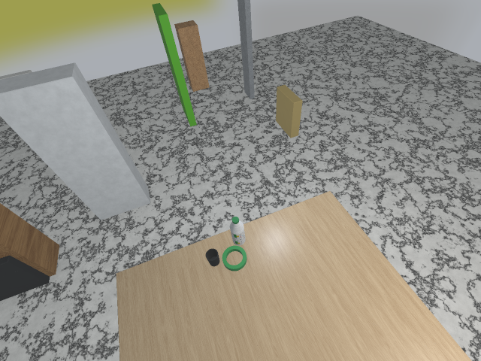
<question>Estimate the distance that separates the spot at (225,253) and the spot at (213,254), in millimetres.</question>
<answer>55</answer>
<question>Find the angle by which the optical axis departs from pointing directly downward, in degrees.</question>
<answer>41</answer>
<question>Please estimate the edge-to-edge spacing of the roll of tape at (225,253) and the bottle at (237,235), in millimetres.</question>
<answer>13</answer>
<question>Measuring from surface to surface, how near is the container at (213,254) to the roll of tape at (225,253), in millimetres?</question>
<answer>13</answer>
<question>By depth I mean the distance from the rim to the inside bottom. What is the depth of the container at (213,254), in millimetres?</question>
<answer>70</answer>
